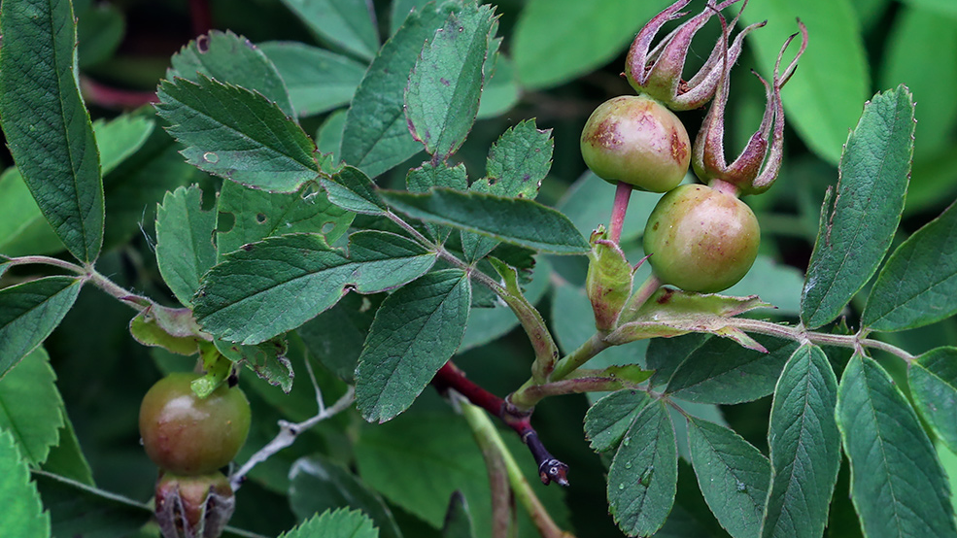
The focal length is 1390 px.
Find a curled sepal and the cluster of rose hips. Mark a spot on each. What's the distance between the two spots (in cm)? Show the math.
Curled sepal: at (759, 143), depth ≈ 13.7 cm
Cluster of rose hips: at (666, 151), depth ≈ 13.6 cm
Offset across the image ≈ 0.9 cm
Depth offset = 13.7 - 13.6 = 0.1 cm
Distance = sqrt(offset across the image^2 + depth offset^2) = sqrt(0.9^2 + 0.1^2) = 0.9 cm
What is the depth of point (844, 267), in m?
0.144
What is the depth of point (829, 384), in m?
0.141
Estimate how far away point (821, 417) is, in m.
0.139
